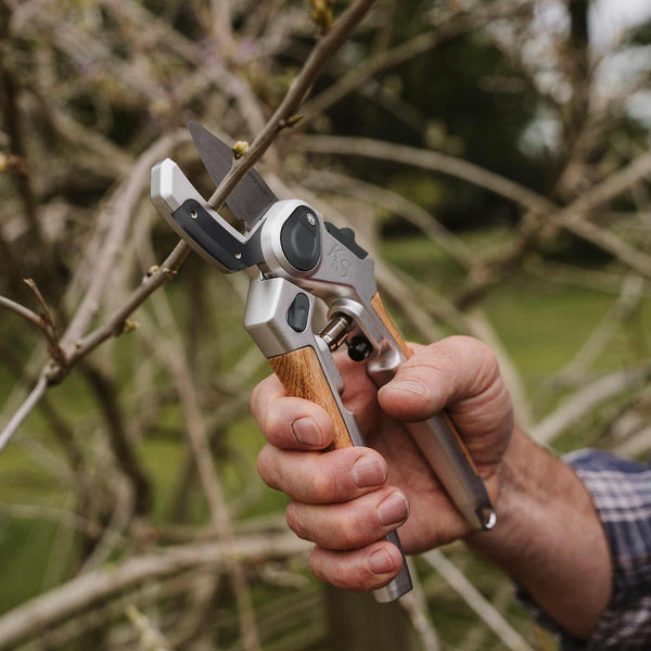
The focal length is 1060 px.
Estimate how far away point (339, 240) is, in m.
0.453
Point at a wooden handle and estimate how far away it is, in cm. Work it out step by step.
Pixel: (408, 355)
Edges: (373, 296), (475, 472)
Span in pixels = √((475 − 373)² + (472 − 296)²) = 203 px
True span ≈ 9.0 cm
Depth = focal length × true span ÷ span in pixels = 1060 × 9.0 ÷ 203 = 47.0 cm
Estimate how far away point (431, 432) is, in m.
0.474
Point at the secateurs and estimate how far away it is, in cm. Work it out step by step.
Pixel: (288, 308)
Edges: (190, 126), (480, 526)
Span in pixels = √((480 − 190)² + (526 − 126)²) = 494 px
True span ≈ 19.9 cm
Depth = focal length × true span ÷ span in pixels = 1060 × 19.9 ÷ 494 = 42.7 cm
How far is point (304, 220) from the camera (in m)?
0.430
